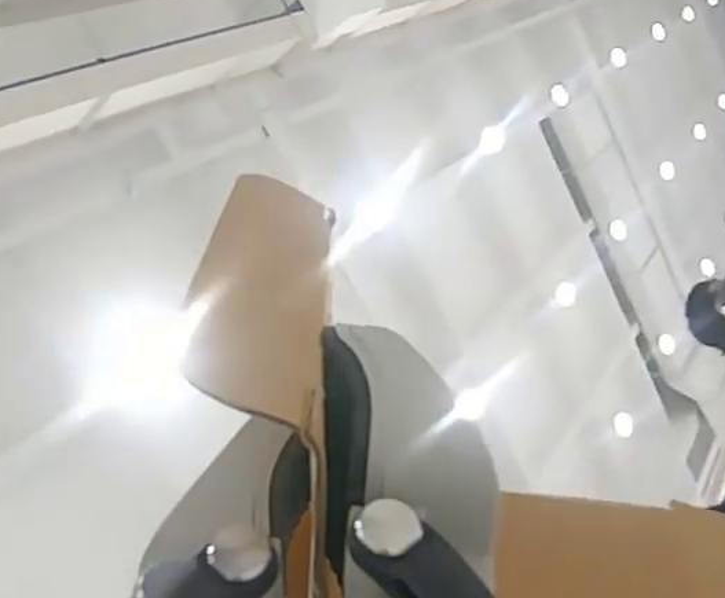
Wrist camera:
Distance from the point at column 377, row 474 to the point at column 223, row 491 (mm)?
24 mm.
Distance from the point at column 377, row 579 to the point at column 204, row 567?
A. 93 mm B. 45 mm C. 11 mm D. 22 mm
D
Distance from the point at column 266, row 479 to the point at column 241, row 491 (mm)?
4 mm.
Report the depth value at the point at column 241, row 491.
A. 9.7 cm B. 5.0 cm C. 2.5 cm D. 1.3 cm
A
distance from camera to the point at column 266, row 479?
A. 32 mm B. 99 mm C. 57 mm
B
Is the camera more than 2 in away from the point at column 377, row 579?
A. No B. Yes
B
